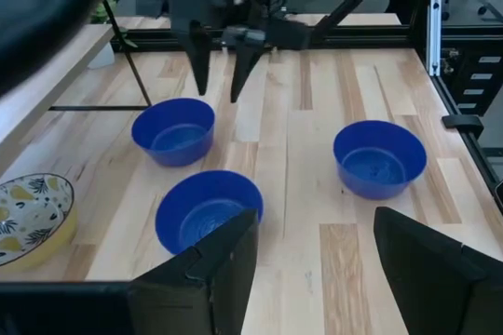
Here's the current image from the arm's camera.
the mini bowl located at (379, 153) or the yellow patterned bowl located at (33, 213) closer to fingers
Answer:
mini bowl
